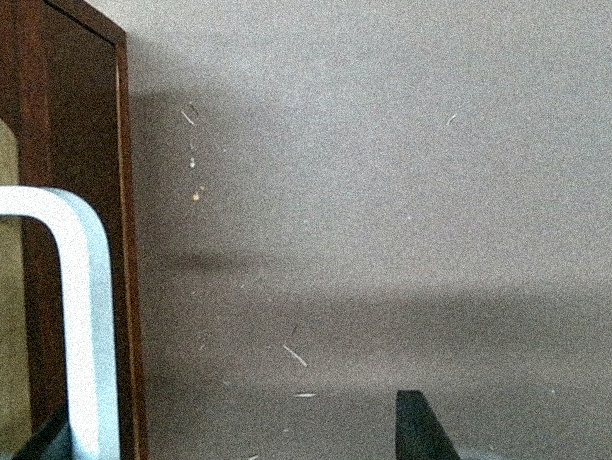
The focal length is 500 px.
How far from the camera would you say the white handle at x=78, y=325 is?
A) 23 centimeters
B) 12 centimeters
B)
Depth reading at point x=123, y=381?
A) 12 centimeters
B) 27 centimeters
B)
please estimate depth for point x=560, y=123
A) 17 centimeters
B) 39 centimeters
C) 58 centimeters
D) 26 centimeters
D)
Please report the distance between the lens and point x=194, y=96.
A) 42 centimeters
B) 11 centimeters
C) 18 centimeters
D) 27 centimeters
D)
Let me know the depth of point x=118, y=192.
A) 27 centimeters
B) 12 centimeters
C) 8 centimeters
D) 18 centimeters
A)
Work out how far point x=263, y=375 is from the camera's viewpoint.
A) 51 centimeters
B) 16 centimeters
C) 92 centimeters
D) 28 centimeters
D)
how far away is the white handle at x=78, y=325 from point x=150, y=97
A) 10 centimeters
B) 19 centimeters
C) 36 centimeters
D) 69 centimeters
B)
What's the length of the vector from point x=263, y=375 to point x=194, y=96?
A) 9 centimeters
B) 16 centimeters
B)
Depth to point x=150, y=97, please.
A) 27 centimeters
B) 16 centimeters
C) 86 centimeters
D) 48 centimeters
A)
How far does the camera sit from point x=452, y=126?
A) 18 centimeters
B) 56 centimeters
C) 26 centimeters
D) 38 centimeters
C)
